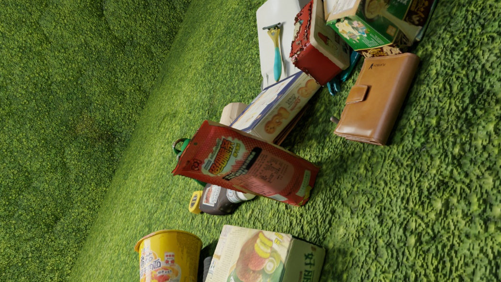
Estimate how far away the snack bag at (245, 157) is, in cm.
67.2
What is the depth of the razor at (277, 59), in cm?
96.7
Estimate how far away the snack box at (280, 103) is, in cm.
84.1
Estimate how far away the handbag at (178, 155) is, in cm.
109.0
